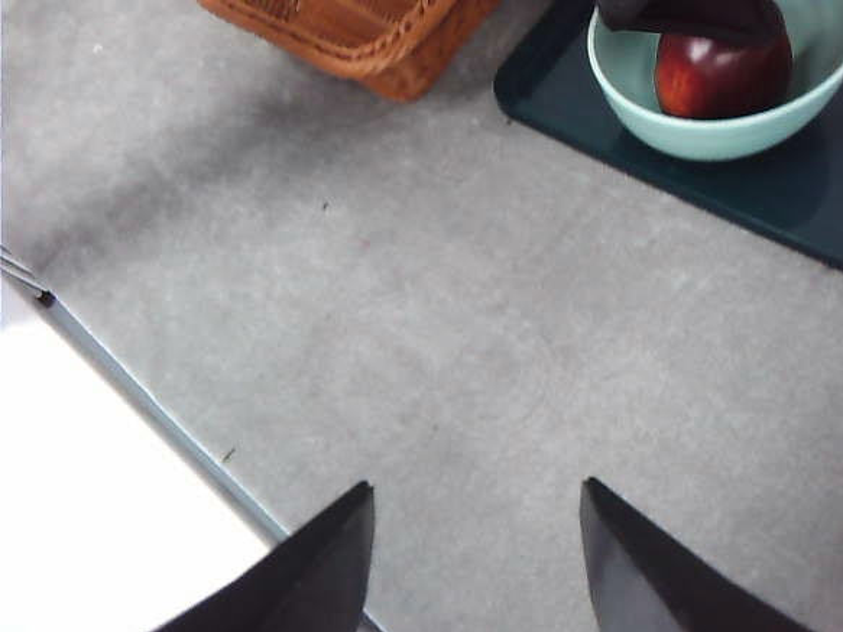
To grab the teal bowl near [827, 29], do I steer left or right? right
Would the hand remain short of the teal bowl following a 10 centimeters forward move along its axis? yes
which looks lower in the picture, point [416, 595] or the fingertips point [416, 595]
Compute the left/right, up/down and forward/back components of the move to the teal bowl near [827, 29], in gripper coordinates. right: 16.4 centimeters, then up: 9.9 centimeters, then forward: 23.2 centimeters
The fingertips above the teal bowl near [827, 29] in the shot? no
